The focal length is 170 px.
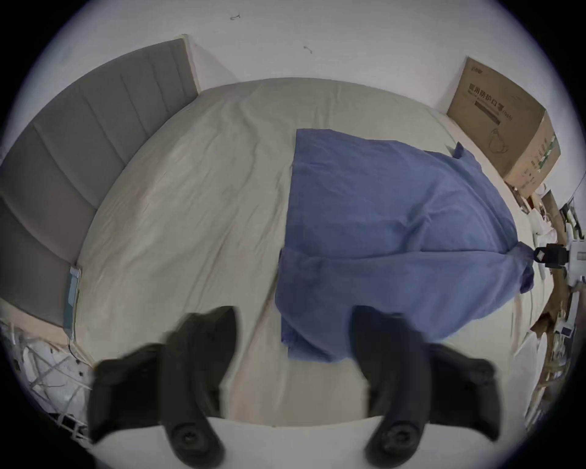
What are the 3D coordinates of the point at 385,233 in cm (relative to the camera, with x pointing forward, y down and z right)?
(21.1, -0.3, 12.4)

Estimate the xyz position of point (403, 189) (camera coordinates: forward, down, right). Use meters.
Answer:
(0.248, -0.078, 0.184)

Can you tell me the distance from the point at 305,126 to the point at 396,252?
326 mm

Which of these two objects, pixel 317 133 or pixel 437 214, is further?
pixel 317 133

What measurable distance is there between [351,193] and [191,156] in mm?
331

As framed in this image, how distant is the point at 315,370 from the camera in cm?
14.4

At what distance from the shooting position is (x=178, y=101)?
19.50 inches

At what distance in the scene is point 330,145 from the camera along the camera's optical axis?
309mm

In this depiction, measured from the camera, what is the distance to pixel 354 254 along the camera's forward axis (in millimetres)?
199

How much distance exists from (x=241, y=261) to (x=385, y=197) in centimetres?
22.6

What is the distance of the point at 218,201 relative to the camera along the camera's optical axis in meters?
0.244

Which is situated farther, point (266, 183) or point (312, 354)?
point (266, 183)

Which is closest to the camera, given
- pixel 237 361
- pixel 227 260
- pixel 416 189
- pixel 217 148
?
pixel 237 361

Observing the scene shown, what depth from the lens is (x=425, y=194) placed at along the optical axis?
0.792 feet

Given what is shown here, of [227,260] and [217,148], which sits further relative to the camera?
[217,148]

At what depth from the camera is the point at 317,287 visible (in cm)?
18.2

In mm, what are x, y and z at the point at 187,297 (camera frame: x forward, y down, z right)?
(177, 76, -129)

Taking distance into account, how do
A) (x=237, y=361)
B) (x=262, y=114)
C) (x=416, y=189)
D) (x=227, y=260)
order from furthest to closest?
(x=262, y=114) → (x=416, y=189) → (x=227, y=260) → (x=237, y=361)

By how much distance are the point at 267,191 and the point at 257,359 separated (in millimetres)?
220

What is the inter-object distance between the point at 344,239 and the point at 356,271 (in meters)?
0.044

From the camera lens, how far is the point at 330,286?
0.181 m

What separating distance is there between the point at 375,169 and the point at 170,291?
0.368m

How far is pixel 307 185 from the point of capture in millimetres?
255
